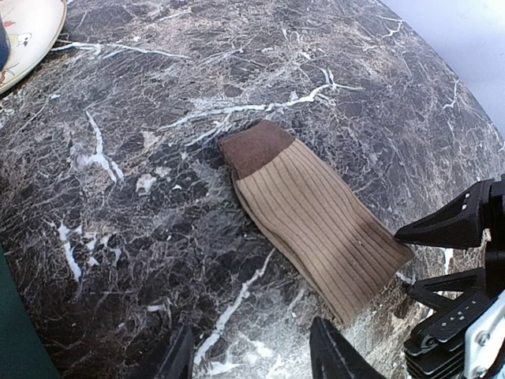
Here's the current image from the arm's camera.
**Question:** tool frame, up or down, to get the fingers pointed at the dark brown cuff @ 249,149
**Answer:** up

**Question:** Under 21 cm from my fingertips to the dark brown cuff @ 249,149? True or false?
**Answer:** true

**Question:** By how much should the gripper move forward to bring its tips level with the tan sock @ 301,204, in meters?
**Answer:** 0.109 m

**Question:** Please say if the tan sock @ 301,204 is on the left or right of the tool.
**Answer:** right

